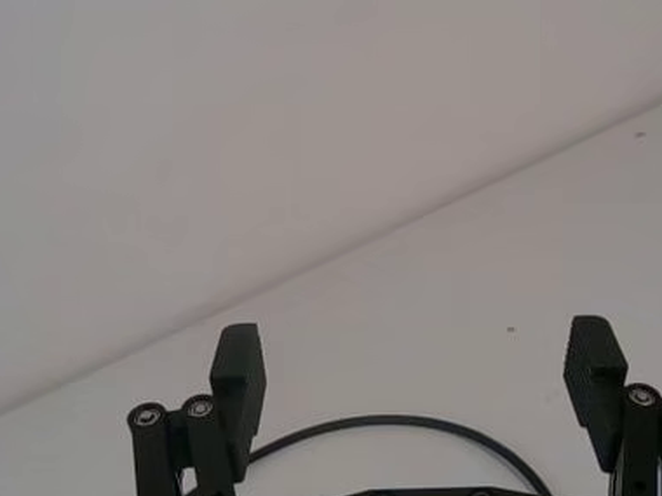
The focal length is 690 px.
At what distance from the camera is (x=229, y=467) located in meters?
0.13

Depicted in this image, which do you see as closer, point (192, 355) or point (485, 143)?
point (192, 355)

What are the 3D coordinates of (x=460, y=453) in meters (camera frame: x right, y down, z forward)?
(0.064, 0.101, 0.329)

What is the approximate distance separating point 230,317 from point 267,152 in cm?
12.3

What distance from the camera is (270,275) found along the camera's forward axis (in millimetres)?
534

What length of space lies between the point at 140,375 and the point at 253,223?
13.3cm

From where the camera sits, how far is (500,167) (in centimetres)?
59.0

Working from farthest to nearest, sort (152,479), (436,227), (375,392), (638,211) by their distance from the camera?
(436,227)
(638,211)
(375,392)
(152,479)

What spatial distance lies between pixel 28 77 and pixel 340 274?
0.787 feet

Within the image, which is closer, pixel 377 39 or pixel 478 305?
pixel 478 305

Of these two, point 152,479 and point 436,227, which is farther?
point 436,227

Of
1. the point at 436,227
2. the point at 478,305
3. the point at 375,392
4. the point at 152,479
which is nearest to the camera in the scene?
the point at 152,479

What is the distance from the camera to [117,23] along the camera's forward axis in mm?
422

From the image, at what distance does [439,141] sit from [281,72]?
0.478ft

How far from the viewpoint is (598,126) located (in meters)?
0.62

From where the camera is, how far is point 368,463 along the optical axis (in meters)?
0.34

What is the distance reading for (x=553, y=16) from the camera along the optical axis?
0.55 m

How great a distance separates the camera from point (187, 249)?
0.50 m

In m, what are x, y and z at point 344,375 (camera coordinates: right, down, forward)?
(0.008, 0.077, 0.413)

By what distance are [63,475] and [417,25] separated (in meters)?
0.38

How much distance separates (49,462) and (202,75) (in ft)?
0.84

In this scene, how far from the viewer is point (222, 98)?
464 mm

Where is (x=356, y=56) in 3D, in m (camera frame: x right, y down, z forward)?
(0.018, -0.133, 0.492)
